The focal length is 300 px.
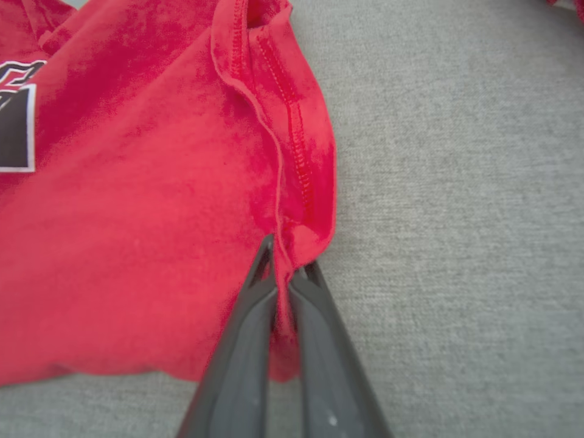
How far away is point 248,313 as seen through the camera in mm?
72

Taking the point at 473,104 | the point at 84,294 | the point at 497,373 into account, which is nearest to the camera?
the point at 497,373

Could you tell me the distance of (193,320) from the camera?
0.097m

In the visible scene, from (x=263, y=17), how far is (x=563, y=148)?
0.507 feet

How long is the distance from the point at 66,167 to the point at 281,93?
0.357 ft

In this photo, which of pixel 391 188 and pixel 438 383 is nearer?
pixel 438 383

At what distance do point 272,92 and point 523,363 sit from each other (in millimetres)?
135

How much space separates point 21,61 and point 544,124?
1.044 ft

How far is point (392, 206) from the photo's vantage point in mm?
111

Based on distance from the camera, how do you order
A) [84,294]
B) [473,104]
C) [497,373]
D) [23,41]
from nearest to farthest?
[497,373], [84,294], [473,104], [23,41]

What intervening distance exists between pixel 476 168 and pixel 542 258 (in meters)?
0.038

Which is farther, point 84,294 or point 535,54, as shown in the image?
point 535,54

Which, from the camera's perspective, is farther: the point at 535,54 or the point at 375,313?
the point at 535,54

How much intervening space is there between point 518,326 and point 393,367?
38mm

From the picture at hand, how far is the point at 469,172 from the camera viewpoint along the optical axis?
115mm

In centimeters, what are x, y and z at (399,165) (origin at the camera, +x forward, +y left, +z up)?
(12.0, -4.2, 2.1)

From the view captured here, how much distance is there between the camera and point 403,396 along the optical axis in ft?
0.276

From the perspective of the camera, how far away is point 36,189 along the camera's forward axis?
0.131 m

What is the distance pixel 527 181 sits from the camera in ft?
0.361

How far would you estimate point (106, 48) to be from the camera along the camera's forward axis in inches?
5.85

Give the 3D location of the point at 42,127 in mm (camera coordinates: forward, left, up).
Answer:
(137, 123, 45)

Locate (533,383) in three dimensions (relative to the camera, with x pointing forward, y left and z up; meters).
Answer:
(0.081, -0.065, -0.044)

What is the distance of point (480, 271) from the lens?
0.097 meters
